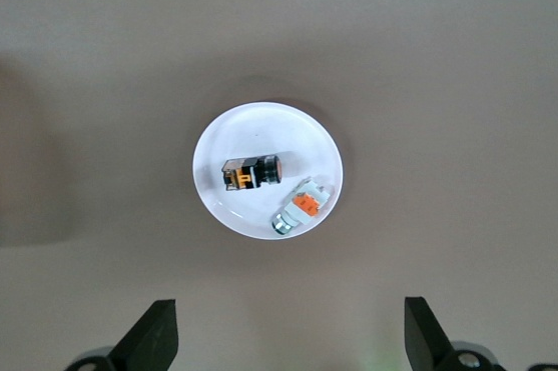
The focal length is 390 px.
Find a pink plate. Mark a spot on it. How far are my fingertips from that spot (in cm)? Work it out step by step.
Where the fingertips would meet: pixel (290, 305), depth ≈ 16.4 cm
Pink plate: pixel (215, 186), depth ≈ 49.8 cm
Forward = object depth - fingertip depth = 49.8 - 16.4 = 33.4 cm
Right of the fingertips ≈ -11.7 cm
Down from the fingertips ≈ -3.2 cm
Distance = √(forward² + right² + down²) = √(33.4² + (-11.7)² + (-3.2)²) = 35.5 cm
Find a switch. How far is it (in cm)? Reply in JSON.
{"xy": [249, 171], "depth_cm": 45.7}
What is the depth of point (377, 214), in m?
0.516
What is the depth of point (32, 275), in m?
0.562
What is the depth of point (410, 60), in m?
0.441
